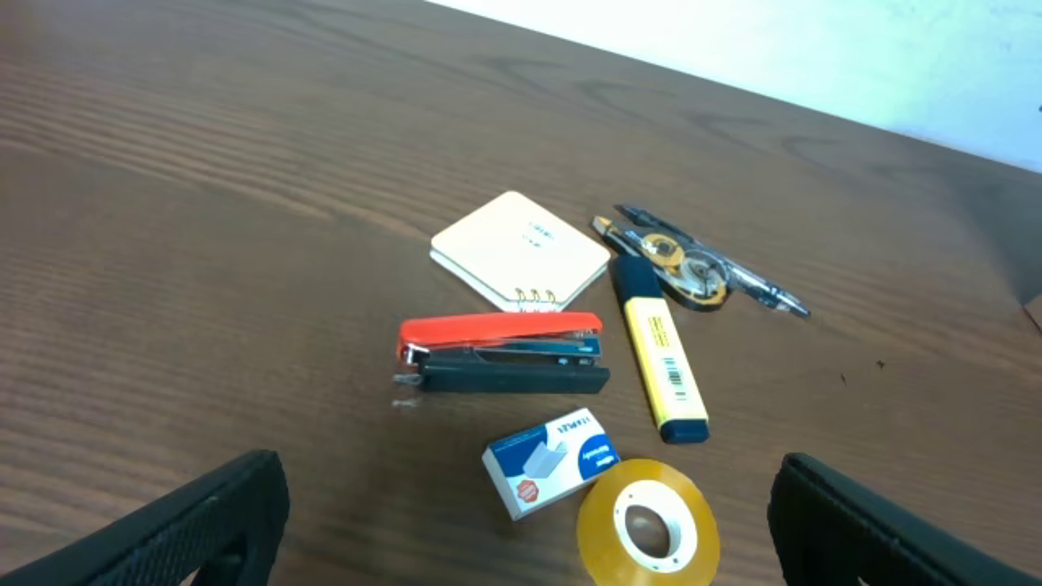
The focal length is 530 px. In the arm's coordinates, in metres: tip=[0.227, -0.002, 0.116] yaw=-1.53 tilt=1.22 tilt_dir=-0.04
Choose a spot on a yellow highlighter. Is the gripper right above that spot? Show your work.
Yellow highlighter: at (681, 417)
Going straight down, the gripper lands: below the image
Gap right in the image ~ 0.104 m
Gap up in the image ~ 0.090 m
Image right, in the arm's axes = (cos(yaw), sin(yaw)) = (cos(-1.53), sin(-1.53)) = (0.041, -0.999)
Image up, in the arm's axes = (-sin(yaw), cos(yaw)) = (0.999, 0.041)
Move = gap right * image right + gap up * image up = 0.104 * (0.041, -0.999) + 0.090 * (0.999, 0.041) = (0.094, -0.100) m
New position = tip + move = (0.227, -0.002) + (0.094, -0.100) = (0.321, -0.102) m
Length of the move = sqrt(0.094**2 + (-0.100)**2) = 0.137 m
Lined up (within 0.02 m)? 0.137 >= 0.02, so no
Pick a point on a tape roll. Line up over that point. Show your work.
Tape roll: at (642, 482)
Going straight down, the gripper lands: below the image
Gap right in the image ~ 0.077 m
Gap up in the image ~ 0.053 m
Image right, in the arm's axes = (cos(yaw), sin(yaw)) = (cos(-1.53), sin(-1.53)) = (0.041, -0.999)
Image up, in the arm's axes = (-sin(yaw), cos(yaw)) = (0.999, 0.041)
Move = gap right * image right + gap up * image up = 0.077 * (0.041, -0.999) + 0.053 * (0.999, 0.041) = (0.056, -0.075) m
New position = tip + move = (0.227, -0.002) + (0.056, -0.075) = (0.283, -0.077) m
Length of the move = sqrt(0.056**2 + (-0.075)**2) = 0.094 m
Lined up already (within 0.02 m)? 0.094 >= 0.02, so no
